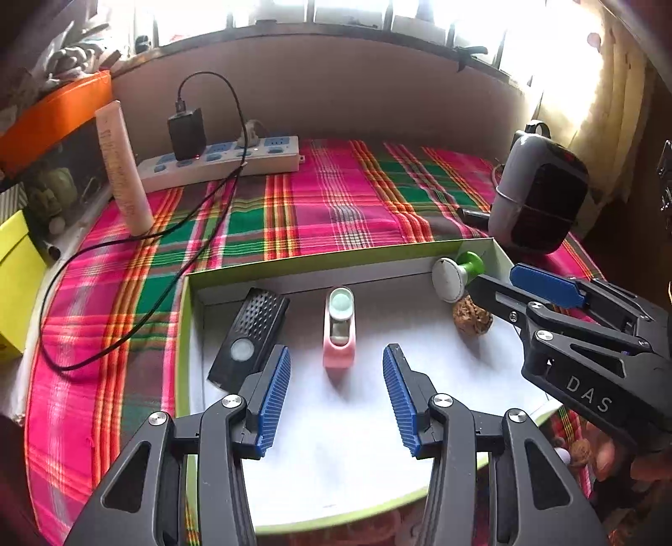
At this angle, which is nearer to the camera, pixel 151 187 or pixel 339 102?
pixel 151 187

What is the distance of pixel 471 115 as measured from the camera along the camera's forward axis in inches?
16.43

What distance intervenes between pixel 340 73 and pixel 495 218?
354mm

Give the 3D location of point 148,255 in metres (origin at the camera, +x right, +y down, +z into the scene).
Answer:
(-0.178, -0.028, 0.198)

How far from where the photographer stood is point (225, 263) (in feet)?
0.644

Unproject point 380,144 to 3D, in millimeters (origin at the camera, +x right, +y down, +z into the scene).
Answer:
(77, -244, 396)

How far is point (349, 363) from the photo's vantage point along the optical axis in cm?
14.2

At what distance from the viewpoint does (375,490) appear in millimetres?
107

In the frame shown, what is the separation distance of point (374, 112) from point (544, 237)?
0.364 meters

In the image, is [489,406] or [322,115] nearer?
[489,406]

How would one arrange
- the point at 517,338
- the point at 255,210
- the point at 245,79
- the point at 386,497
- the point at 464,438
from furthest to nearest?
1. the point at 245,79
2. the point at 255,210
3. the point at 517,338
4. the point at 386,497
5. the point at 464,438

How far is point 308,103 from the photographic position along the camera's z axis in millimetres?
371

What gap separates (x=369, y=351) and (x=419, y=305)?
0.055 m

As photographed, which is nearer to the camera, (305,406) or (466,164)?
(305,406)

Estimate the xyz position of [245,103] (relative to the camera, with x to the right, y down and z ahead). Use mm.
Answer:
(-156, -312, 346)

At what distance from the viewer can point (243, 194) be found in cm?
26.3

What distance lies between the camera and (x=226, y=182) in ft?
0.919

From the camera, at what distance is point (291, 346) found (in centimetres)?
15.7

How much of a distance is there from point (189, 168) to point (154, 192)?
64 millimetres

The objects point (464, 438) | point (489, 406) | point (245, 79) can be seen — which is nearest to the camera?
point (464, 438)

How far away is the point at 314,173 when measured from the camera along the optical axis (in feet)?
0.994

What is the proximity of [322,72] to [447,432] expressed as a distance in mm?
491

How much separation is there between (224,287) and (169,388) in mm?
77
